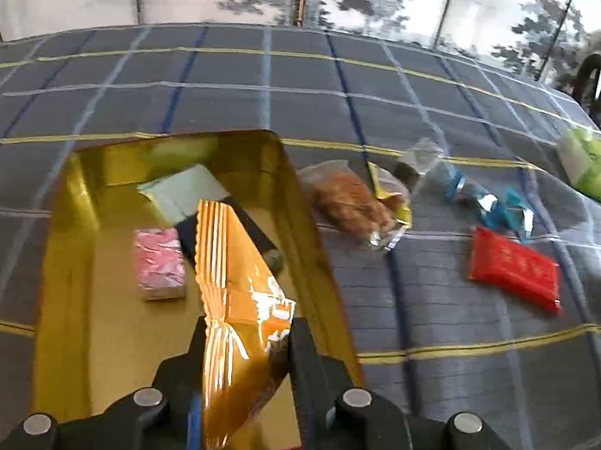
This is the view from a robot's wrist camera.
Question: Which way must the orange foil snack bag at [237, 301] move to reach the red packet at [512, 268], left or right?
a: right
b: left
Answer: a

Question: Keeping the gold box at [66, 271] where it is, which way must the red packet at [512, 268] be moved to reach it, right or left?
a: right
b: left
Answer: b

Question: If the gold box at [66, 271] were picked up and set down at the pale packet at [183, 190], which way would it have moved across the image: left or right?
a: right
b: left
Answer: a

